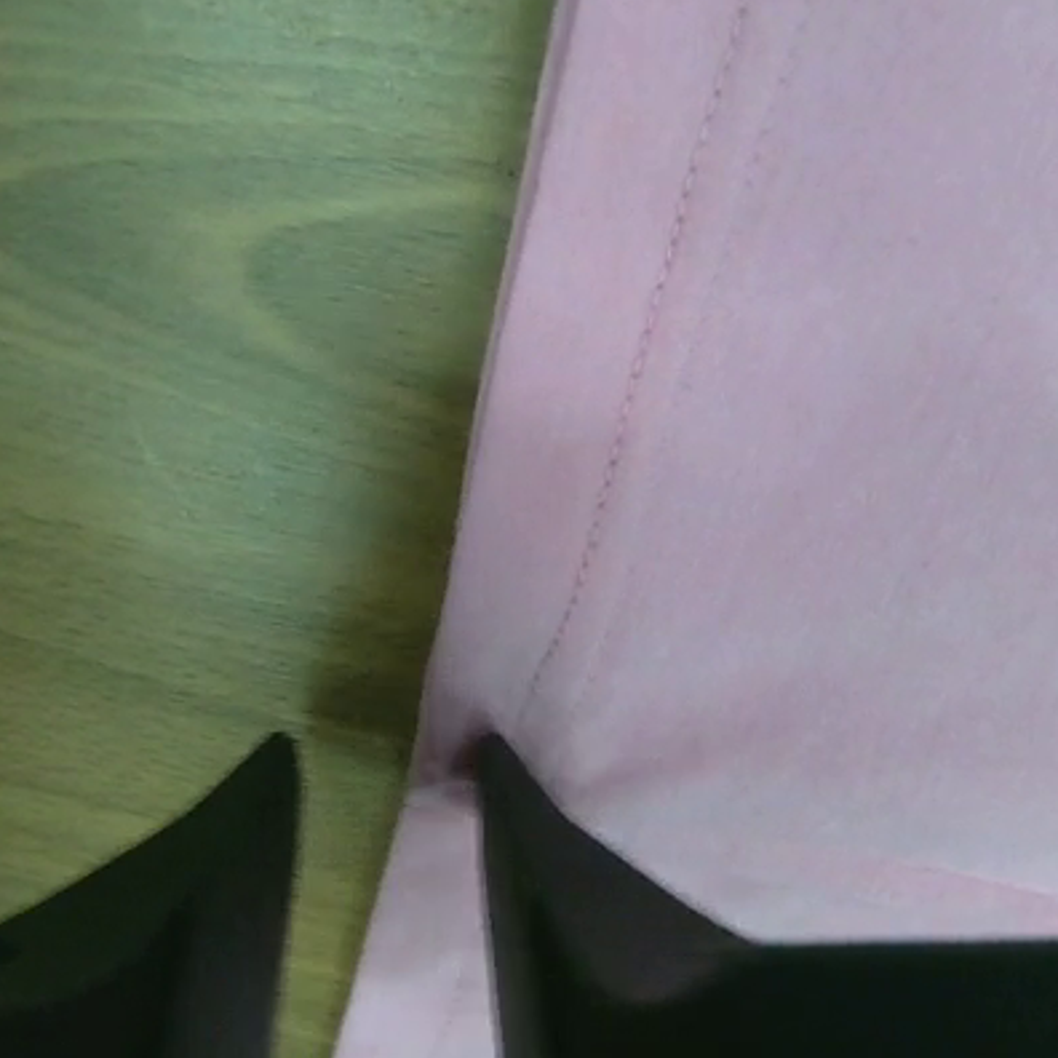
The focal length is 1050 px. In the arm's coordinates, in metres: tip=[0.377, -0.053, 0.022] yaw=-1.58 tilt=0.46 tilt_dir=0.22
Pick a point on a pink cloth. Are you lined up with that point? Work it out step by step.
Pink cloth: pixel (861, 586)
Going straight down, the gripper lands at: (393, 717)
Gap right in the image: about 0.063 m
Gap up in the image: about 0.025 m
Image right, in the arm's axes = (cos(yaw), sin(yaw)) = (cos(-1.58), sin(-1.58)) = (-0.009, -1.000)
Image up, in the arm's axes = (-sin(yaw), cos(yaw)) = (1.000, -0.009)
Move = gap right * image right + gap up * image up = 0.063 * (-0.009, -1.000) + 0.025 * (1.000, -0.009) = (0.024, -0.063) m
Target = tip + move = (0.377, -0.053) + (0.024, -0.063) = (0.401, -0.116) m
Distance to move = sqrt(0.024^2 + (-0.063)^2) = 0.067 m
Lined up (within 0.02 m)? 0.067 >= 0.02, so no
